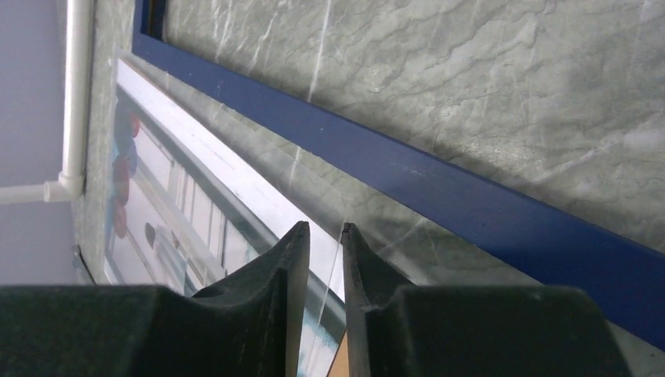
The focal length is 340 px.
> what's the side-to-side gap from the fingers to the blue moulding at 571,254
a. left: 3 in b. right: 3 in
b.
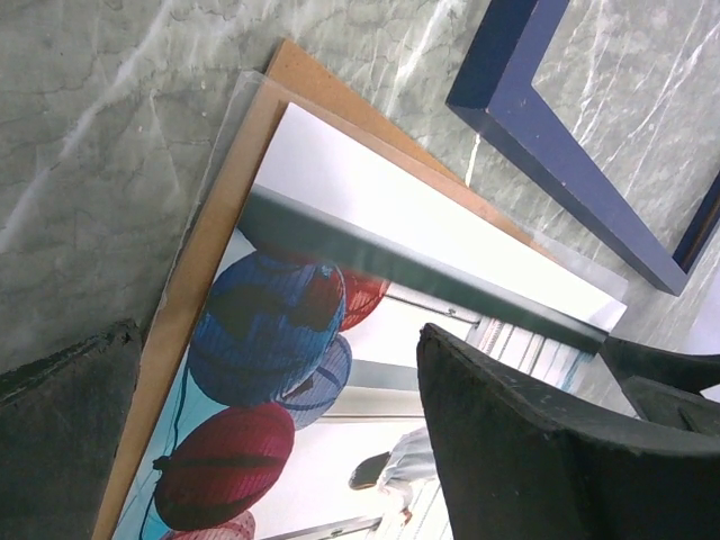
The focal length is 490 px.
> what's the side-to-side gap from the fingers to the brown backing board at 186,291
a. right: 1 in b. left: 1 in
b.
